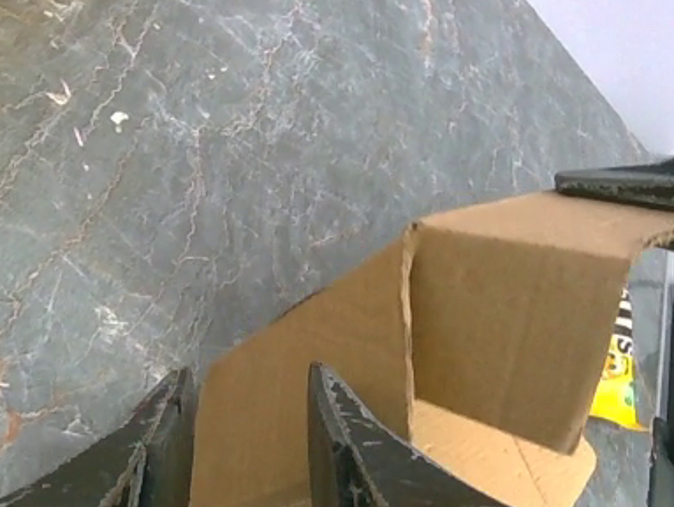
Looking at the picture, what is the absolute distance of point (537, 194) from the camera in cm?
20.7

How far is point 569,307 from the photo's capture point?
0.461 feet

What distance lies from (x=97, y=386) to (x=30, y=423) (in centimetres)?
2.5

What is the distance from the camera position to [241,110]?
0.327 m

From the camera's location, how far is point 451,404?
0.154 m

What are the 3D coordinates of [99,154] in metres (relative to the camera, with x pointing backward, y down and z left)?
(-0.258, -0.038, 0.091)

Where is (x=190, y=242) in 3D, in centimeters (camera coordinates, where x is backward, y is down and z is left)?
(-27.0, -0.4, 5.8)

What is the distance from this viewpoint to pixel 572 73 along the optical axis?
671 mm

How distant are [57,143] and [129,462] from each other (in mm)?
188

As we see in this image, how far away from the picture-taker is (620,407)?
40.6 cm

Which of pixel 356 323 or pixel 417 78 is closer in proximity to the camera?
pixel 356 323

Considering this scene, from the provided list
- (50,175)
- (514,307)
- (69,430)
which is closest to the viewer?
(514,307)

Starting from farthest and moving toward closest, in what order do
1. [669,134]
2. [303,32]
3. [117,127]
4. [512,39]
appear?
[669,134] → [512,39] → [303,32] → [117,127]

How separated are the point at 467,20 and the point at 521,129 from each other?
0.100 meters

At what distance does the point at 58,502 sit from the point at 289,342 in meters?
0.109

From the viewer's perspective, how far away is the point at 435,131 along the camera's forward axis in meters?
0.444

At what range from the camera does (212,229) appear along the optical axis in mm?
280

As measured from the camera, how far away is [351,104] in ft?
1.290

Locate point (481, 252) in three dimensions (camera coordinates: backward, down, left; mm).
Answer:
(-151, 0, -30)

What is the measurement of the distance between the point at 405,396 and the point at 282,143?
21.5 cm

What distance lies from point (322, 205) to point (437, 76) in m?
0.189

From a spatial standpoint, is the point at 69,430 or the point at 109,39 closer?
the point at 69,430

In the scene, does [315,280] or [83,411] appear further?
[315,280]
